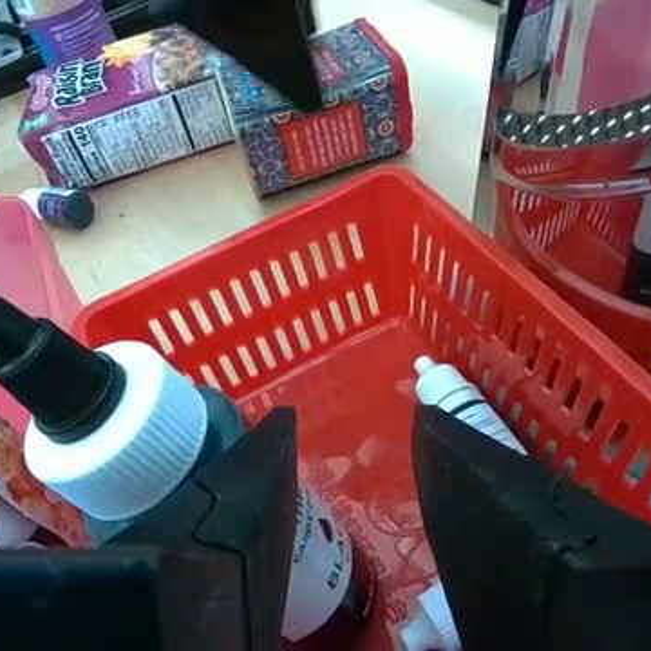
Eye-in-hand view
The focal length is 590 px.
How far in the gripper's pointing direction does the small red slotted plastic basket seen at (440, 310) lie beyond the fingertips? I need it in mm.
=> Roughly 75 millimeters
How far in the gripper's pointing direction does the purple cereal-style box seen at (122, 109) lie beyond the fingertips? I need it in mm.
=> Roughly 211 millimeters
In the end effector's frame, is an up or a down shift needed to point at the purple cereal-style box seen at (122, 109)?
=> Up
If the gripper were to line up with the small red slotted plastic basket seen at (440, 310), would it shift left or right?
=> Right
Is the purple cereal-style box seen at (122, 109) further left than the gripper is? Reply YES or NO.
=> YES
